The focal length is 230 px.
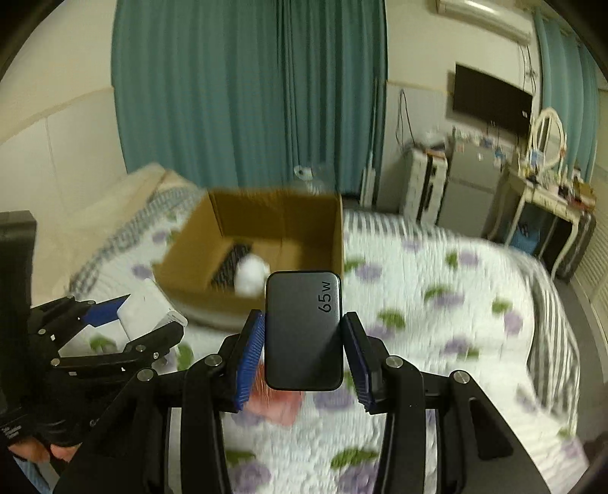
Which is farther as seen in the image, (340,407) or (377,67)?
(377,67)

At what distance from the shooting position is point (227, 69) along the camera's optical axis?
111.2cm

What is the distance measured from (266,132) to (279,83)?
532 millimetres

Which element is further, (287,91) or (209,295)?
(287,91)

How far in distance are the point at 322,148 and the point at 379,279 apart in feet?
6.477

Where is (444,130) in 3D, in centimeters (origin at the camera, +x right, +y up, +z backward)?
(113.3, 100.4, -144.8)

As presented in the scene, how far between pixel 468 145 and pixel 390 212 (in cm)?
99.4

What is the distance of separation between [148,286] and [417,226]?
1.579 feet

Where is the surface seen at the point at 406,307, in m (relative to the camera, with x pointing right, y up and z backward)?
(0.148, -0.076, -0.312)

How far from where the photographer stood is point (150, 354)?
0.113 metres

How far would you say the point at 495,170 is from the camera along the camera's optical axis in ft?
3.753

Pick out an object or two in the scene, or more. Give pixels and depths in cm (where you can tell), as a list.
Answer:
- box (338, 236)
- cluttered vanity table (547, 198)
- fridge (467, 182): 128.6 cm
- flowered quilt (436, 304): 28.9 cm

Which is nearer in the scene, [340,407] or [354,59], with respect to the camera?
[340,407]

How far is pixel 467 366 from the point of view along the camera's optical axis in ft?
0.675

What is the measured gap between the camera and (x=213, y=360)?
0.074 m

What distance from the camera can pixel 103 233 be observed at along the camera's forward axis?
1.494 ft

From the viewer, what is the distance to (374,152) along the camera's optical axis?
186.8cm

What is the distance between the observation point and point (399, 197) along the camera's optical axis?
1959 mm
